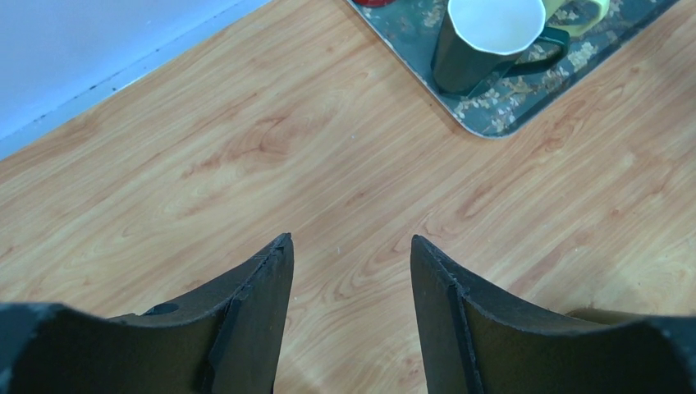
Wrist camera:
**Which direction of camera yaw, right or left, would bring the patterned tray at pixel x=494, y=114 closer to the middle of the image?**
right

**Of the gripper's right or left sides in the wrist camera view, which one has the mug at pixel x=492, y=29?**
right

